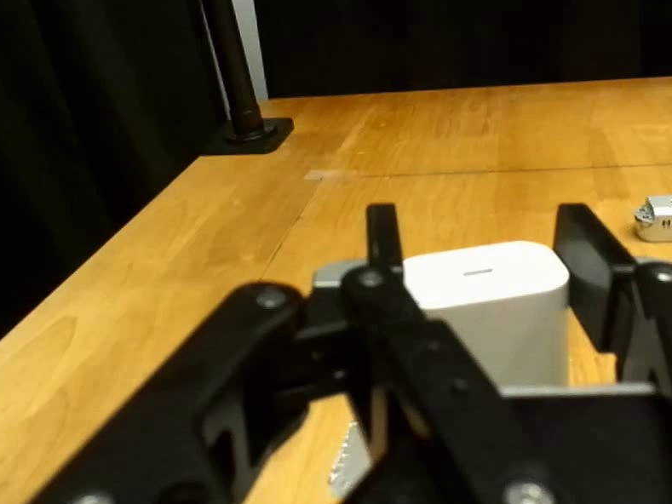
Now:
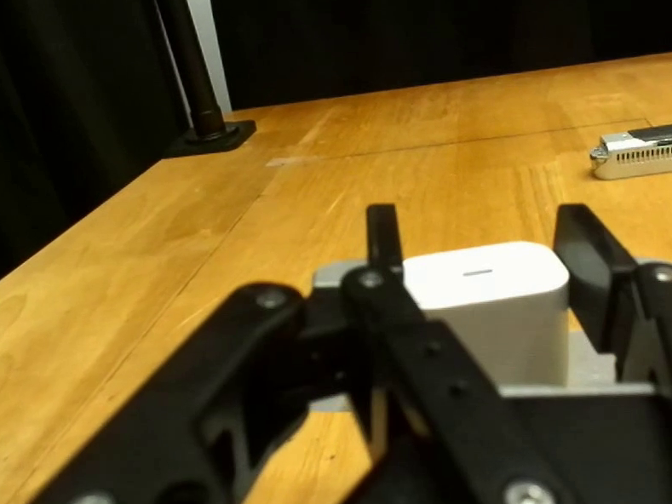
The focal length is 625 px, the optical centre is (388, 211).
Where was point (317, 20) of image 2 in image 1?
[360, 15]
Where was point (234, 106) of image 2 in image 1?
[271, 94]
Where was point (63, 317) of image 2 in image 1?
[113, 350]
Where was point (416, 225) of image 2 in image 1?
hidden
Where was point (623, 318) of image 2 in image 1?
on the gripper
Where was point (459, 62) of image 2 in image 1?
[502, 67]
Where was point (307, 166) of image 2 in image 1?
[346, 183]
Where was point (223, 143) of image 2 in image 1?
[261, 144]
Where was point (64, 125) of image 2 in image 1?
[108, 123]
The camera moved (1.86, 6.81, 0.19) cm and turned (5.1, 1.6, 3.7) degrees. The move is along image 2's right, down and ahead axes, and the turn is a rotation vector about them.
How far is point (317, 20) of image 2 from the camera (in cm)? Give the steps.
In image 1: (360, 15)
Lens distortion: small
Without the rotation = (360, 15) rotated by (-5.1, -1.6, -3.7) degrees = (333, 77)
Parallax in y = 77 - 20 = 57 px
Pixels from centre = 77 - 211 = -134 px
Depth = (focal length * move down - pixels from centre * move ahead) / parallax = (625 * 6.81 - (-134) * 0.19) / 57 = (4256.25 - (-25.46)) / 57 = 4281.71 / 57 = 75.1 cm
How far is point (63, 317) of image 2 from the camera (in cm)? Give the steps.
In image 1: (113, 350)
Lens distortion: small
Without the rotation = (113, 350) rotated by (-5.1, -1.6, -3.7) degrees = (96, 431)
Parallax in y = 431 - 317 = 114 px
Pixels from centre = 431 - 211 = 220 px
Depth = (focal length * move down - pixels from centre * move ahead) / parallax = (625 * 6.81 - 220 * 0.19) / 114 = (4256.25 - 41.8) / 114 = 4214.45 / 114 = 37.0 cm
